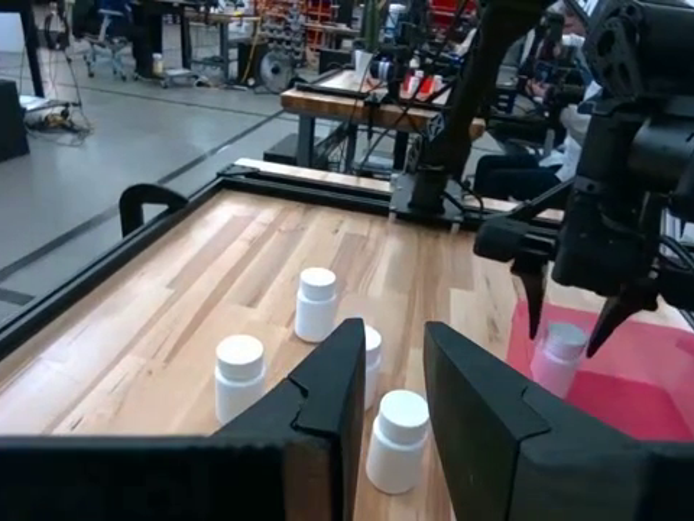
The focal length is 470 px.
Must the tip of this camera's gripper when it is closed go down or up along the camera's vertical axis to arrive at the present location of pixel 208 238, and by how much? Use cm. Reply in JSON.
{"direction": "up", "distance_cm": 5.2}

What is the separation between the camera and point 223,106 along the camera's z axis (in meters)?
4.980

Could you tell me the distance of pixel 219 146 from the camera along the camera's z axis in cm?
375.0

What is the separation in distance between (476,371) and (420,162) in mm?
712

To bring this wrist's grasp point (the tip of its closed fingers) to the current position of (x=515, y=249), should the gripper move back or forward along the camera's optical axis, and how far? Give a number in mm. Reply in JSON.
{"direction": "forward", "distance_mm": 288}

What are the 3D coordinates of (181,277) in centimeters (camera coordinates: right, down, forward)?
(-20.3, 2.0, 57.9)

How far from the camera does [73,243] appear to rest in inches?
88.49

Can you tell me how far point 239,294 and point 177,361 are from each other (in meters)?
0.129

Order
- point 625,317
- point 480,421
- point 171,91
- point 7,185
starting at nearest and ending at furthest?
point 480,421 < point 625,317 < point 7,185 < point 171,91

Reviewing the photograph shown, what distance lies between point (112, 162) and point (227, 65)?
253.7 centimetres

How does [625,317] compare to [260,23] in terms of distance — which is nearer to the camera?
[625,317]

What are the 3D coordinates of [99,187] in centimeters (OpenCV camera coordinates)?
(-149.0, -43.9, 283.9)

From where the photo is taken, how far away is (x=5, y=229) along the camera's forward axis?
229.1cm

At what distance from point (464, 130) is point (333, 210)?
0.254 meters

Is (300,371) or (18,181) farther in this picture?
(18,181)

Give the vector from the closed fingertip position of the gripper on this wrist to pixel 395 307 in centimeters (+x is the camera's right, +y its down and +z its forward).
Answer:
(4.6, 3.7, 45.9)

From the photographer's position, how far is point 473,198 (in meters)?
0.865

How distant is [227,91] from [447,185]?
5.038 metres

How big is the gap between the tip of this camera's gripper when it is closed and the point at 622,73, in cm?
32.0

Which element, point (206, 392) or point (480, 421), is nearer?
point (480, 421)

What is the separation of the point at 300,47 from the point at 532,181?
3.693 metres

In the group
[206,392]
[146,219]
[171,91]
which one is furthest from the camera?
[171,91]

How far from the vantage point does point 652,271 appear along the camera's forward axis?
1.200ft

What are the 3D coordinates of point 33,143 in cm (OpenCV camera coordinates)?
(-225.4, -83.9, 340.1)

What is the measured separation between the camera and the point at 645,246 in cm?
32.7

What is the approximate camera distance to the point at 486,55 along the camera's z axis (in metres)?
0.592

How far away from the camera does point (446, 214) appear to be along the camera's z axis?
79.0cm
